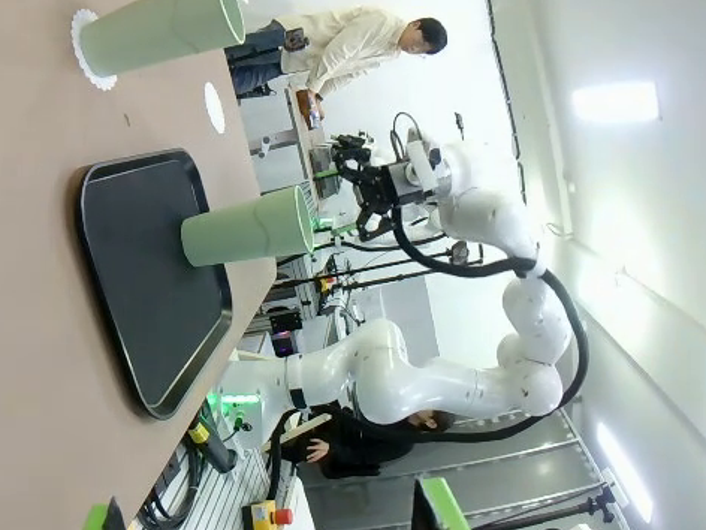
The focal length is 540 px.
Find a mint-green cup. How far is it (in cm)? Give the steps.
Location: (271, 225)
Opposite edges: (242, 204), (250, 258)
Size in the image = sqrt((250 - 242)^2 + (258 - 204)^2) = 55 px
Actual size: about 6.7 cm
Distance from the camera = focal length * actual size / size in the image = 540 * 6.7 / 55 = 65.8 cm
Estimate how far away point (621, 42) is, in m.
2.357
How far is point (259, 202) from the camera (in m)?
0.655
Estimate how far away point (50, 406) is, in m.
0.382
